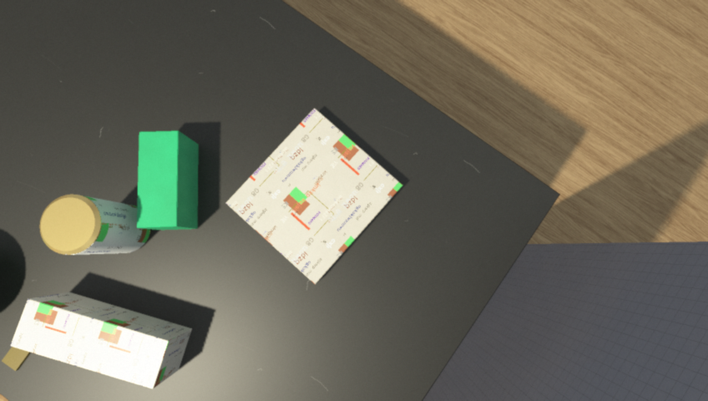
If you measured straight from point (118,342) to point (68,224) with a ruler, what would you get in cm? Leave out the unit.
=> 14.8
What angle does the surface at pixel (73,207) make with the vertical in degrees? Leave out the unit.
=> 90
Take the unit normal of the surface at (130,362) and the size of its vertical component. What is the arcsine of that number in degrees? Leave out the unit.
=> 90
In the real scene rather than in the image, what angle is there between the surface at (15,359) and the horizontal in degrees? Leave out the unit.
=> 0
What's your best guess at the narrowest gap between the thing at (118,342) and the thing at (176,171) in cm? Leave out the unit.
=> 11.4
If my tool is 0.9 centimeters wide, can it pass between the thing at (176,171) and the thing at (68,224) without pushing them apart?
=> Yes
